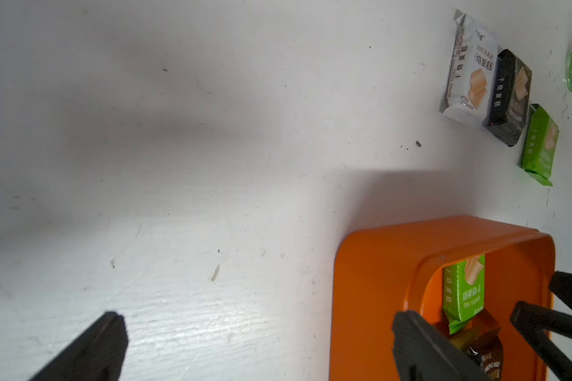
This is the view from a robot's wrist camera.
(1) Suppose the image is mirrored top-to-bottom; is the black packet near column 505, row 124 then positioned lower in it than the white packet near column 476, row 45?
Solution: no
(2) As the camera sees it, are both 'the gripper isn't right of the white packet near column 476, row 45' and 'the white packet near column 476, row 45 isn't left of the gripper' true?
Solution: yes
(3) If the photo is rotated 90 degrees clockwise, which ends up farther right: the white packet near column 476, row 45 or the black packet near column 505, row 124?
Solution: the white packet
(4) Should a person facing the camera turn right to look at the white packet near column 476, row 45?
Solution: no
